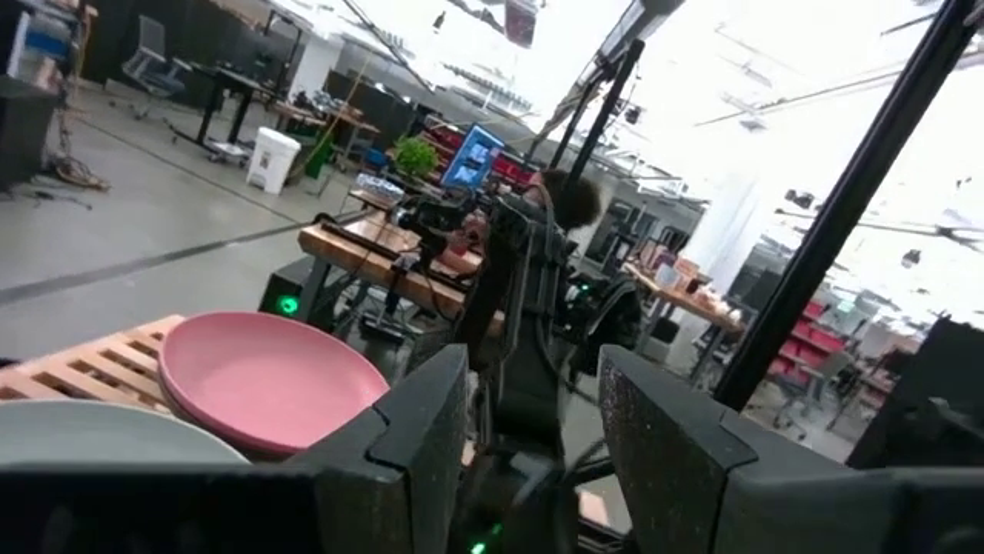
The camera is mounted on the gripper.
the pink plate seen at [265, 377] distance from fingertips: 41.6 cm
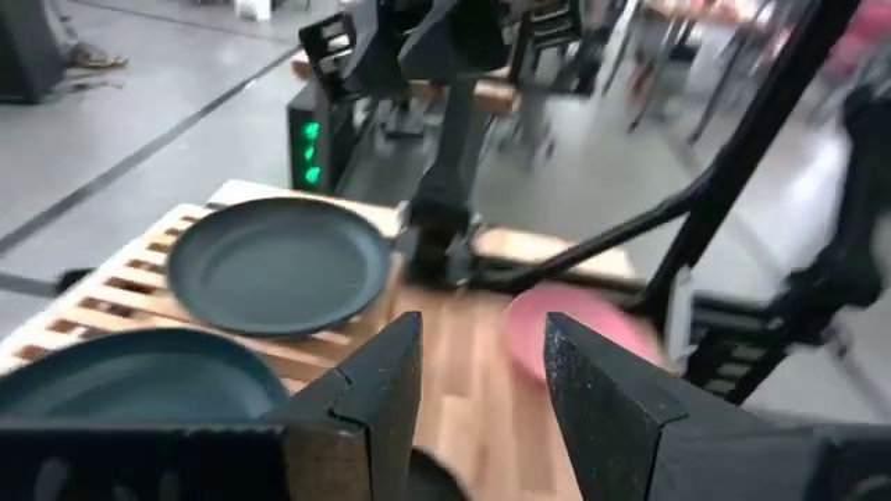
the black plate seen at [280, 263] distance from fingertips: 35.8 cm
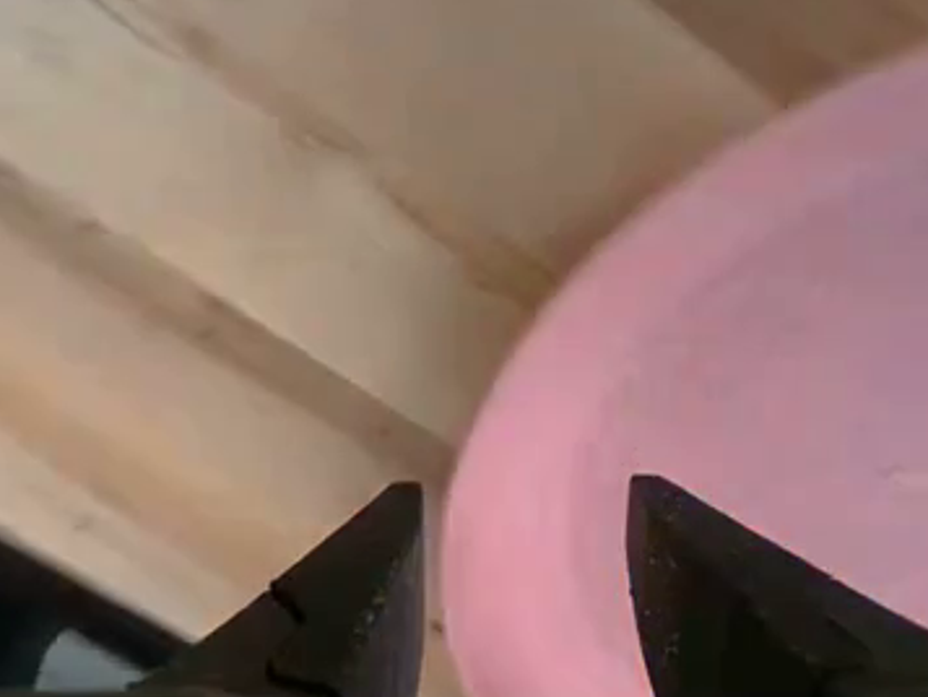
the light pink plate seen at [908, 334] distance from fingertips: 7.8 cm
